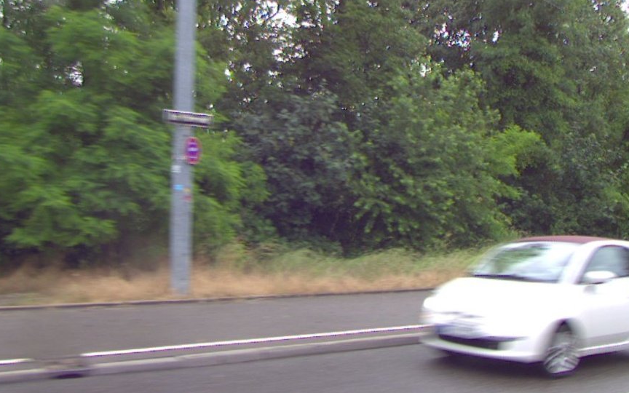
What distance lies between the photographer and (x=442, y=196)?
2075 centimetres

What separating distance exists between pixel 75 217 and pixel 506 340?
8.11 metres

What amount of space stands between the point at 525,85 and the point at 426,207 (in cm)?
1162

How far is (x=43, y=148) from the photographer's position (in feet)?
42.0

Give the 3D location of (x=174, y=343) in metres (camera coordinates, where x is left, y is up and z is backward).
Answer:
(1.61, -1.62, -8.04)

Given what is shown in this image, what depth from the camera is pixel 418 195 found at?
20.2 m

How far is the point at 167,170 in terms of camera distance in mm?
13732

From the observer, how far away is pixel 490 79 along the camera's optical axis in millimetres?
29233

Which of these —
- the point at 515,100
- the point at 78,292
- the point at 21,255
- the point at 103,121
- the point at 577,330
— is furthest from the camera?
the point at 515,100

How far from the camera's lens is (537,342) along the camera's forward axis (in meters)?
8.17

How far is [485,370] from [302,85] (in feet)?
50.0

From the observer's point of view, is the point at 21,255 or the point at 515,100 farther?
the point at 515,100

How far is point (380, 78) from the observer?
24.8 meters

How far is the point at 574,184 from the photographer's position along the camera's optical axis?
2899 centimetres

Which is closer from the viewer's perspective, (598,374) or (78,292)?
(598,374)

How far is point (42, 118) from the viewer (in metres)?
14.0

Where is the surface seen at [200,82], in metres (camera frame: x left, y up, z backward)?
(2.53, 2.40, -15.72)

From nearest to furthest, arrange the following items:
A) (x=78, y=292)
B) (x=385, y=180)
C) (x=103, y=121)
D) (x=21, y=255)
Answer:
(x=78, y=292)
(x=103, y=121)
(x=21, y=255)
(x=385, y=180)

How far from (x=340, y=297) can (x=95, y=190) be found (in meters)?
4.86

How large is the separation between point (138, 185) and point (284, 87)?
372 inches

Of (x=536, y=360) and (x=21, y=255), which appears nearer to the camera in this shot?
(x=536, y=360)

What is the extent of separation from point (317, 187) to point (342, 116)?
2784 mm

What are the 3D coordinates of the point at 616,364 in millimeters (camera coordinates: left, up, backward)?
(-3487, -1882, -8588)
